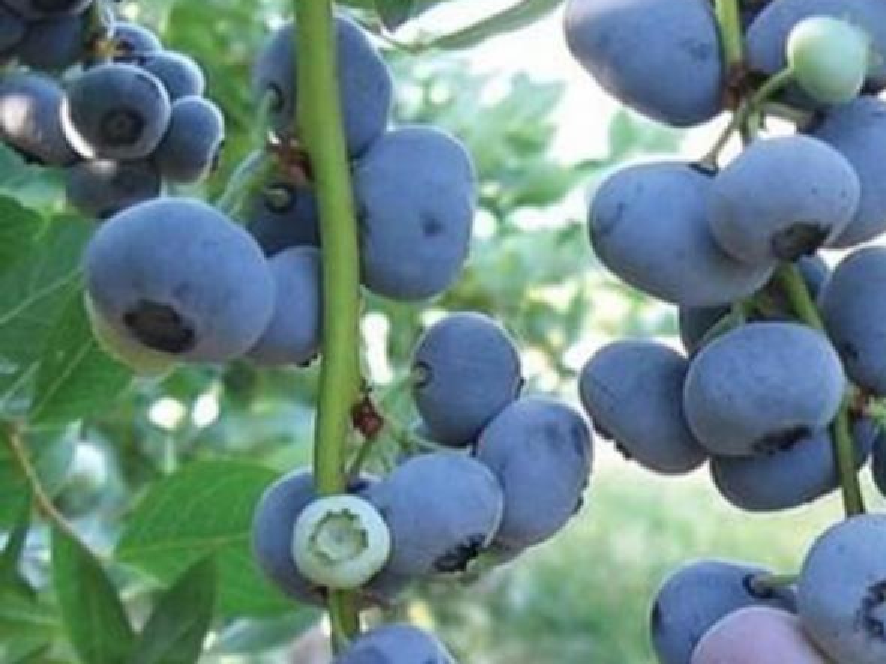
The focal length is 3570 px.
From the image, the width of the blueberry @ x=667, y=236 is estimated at 1.7 cm.
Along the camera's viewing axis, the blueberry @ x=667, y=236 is 32.7 cm out.
